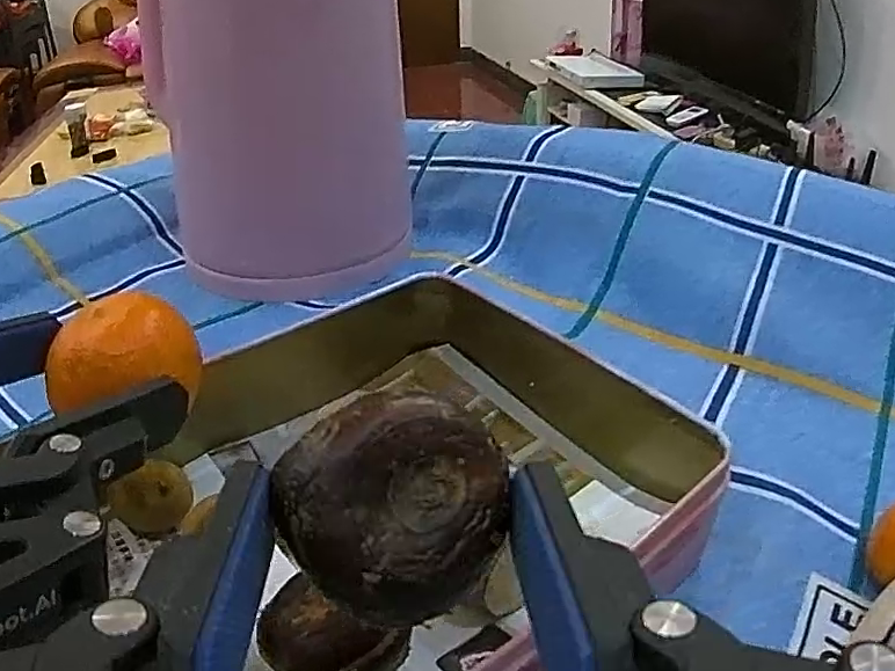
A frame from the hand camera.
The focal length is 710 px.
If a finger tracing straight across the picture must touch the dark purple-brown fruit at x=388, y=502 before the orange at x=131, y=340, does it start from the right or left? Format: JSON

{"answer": "right"}

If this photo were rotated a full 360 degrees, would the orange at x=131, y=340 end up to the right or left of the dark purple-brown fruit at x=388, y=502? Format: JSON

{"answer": "left"}

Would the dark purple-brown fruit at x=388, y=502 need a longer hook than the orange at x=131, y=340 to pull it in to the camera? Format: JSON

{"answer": "no"}

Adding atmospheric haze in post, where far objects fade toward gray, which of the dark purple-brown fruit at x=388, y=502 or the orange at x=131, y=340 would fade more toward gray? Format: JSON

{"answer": "the orange"}

